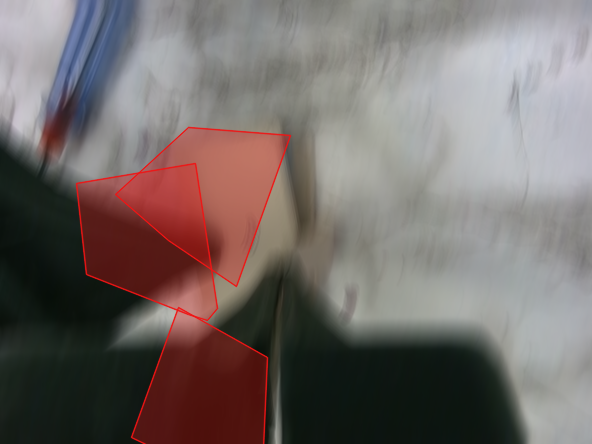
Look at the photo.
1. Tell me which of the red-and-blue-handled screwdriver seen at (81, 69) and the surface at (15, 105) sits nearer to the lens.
The red-and-blue-handled screwdriver seen at (81, 69).
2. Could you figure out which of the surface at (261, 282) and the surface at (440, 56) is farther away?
The surface at (440, 56).
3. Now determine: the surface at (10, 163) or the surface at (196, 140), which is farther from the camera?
The surface at (196, 140).
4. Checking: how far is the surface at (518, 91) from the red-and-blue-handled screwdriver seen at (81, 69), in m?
0.213 m.
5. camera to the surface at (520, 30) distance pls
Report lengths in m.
0.129 m.
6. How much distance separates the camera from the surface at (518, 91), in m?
0.135 m.
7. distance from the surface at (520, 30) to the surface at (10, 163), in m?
0.198 m.
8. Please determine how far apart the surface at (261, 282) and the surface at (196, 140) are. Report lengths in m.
0.093 m.
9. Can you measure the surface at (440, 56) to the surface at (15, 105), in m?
0.278 m.
